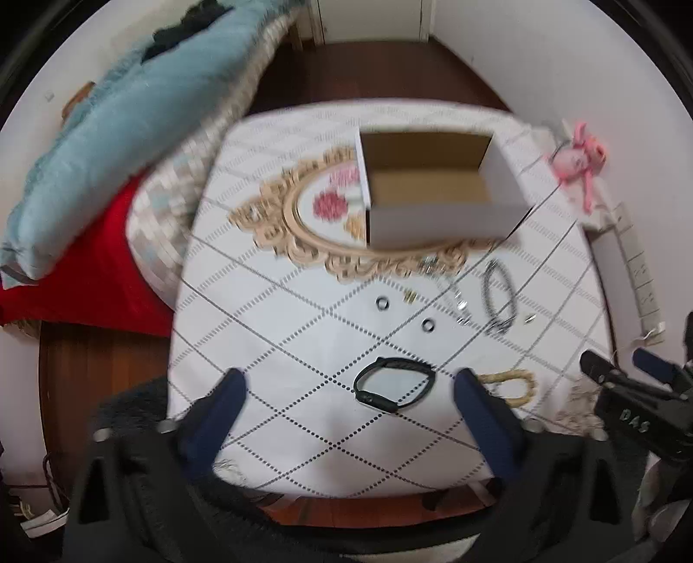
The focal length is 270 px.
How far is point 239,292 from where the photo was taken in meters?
0.288

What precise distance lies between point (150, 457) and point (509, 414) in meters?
0.112

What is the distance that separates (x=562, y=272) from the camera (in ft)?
0.886

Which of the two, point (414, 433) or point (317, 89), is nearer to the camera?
point (414, 433)

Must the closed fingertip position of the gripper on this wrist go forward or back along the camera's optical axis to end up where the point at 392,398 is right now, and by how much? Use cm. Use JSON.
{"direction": "forward", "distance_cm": 11.3}

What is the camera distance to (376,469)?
220mm

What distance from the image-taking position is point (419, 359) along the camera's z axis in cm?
25.3

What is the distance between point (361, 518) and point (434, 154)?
85.2cm

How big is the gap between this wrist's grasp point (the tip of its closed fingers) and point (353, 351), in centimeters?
13.2

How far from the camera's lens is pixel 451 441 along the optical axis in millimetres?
224

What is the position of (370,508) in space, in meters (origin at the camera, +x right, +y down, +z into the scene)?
(0.062, 0.593, 0.560)

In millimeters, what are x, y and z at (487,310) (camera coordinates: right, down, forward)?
(152, 17, 264)

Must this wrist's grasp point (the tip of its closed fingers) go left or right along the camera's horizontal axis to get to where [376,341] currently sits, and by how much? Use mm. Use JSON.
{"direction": "right", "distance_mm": 28}

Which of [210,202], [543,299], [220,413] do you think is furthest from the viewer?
[210,202]

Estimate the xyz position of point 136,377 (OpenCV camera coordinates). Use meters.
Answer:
(-0.750, 0.293, 0.685)

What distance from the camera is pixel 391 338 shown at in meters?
0.262

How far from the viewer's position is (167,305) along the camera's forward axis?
0.387 meters

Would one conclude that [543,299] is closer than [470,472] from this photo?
No

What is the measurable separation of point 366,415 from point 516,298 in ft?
0.697

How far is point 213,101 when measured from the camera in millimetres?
391

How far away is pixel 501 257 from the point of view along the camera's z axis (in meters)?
0.282

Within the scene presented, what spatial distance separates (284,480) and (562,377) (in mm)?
334

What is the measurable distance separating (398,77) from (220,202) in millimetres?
1477

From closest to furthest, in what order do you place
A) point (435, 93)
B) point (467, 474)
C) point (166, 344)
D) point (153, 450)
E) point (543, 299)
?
1. point (153, 450)
2. point (467, 474)
3. point (543, 299)
4. point (166, 344)
5. point (435, 93)

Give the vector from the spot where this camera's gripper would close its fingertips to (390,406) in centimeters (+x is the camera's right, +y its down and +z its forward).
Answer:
(4.0, 7.3, 10.8)

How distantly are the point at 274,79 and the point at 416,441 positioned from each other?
6.141ft

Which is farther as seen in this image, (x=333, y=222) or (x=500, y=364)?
(x=333, y=222)
